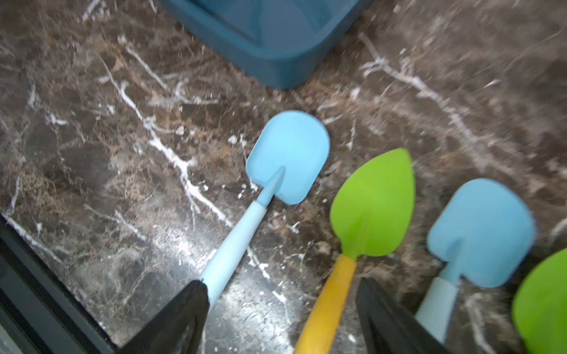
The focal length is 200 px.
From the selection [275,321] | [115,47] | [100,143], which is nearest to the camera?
[275,321]

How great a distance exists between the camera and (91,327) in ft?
0.64

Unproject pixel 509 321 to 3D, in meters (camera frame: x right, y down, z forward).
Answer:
(0.207, 0.124, 0.181)

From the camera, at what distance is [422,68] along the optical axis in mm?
230

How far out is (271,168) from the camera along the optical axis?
214 mm

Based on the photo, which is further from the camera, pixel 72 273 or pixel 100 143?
pixel 100 143

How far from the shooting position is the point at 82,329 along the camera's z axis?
19.6 centimetres

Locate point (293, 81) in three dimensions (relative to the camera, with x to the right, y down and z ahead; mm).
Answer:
(12, -92, 208)

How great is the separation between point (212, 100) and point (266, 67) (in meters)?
0.09

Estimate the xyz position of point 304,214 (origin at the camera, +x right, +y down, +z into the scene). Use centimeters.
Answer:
(2.3, 3.7, 20.7)

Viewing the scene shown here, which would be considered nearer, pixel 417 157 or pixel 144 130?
pixel 417 157

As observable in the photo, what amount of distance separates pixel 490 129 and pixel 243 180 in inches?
10.69

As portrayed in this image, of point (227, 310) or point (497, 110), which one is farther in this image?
point (497, 110)

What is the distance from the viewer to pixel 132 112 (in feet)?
0.78

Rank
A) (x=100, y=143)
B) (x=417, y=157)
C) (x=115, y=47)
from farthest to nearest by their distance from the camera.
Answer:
(x=115, y=47) > (x=100, y=143) > (x=417, y=157)

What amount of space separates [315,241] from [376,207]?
0.07m

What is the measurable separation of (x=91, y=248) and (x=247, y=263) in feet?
0.56

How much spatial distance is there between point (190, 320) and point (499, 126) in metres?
0.32

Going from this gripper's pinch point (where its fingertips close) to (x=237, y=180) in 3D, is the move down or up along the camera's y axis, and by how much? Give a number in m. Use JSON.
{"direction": "up", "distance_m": 0.046}

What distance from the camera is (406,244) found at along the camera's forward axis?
198mm

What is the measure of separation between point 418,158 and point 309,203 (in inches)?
4.92

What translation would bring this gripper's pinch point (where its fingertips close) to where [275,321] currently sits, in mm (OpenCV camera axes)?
(-8, 79, 94)

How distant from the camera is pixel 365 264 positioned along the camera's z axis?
7.70 inches

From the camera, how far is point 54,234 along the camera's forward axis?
0.22 metres

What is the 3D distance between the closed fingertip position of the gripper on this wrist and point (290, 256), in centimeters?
10.8

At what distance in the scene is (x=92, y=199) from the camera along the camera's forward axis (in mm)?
221

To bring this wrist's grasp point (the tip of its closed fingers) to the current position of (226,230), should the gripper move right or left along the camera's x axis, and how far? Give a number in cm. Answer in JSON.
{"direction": "left", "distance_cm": 5.9}
